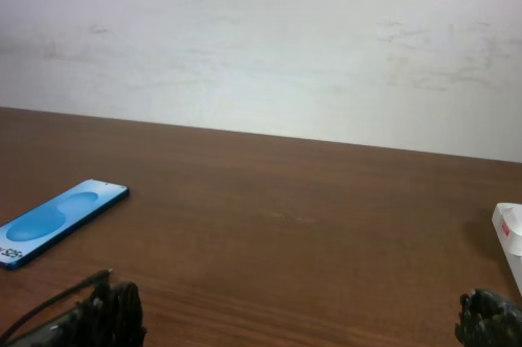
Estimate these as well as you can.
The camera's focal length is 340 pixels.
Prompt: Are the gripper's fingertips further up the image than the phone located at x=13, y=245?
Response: no

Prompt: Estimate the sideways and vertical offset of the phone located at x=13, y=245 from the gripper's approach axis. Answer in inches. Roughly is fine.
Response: 12 left, 6 down

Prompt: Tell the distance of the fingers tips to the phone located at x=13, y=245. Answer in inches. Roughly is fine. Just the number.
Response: 16

